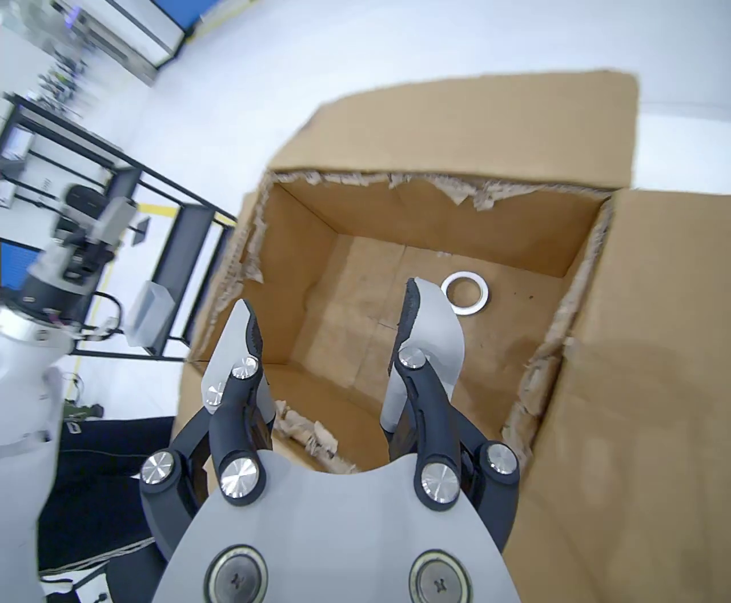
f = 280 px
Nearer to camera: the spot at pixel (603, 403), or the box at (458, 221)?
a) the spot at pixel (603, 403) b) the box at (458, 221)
a) the spot at pixel (603, 403)
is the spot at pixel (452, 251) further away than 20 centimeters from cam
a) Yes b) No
a) Yes
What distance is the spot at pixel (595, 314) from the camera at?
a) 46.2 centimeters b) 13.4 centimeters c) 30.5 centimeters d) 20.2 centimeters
b) 13.4 centimeters
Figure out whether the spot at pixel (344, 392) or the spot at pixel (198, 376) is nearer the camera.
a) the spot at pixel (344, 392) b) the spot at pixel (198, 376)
b) the spot at pixel (198, 376)
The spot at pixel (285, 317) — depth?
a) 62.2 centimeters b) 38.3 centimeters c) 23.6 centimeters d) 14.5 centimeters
b) 38.3 centimeters
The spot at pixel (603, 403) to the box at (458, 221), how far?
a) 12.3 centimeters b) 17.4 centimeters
b) 17.4 centimeters
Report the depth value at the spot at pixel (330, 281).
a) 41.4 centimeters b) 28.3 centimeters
a) 41.4 centimeters
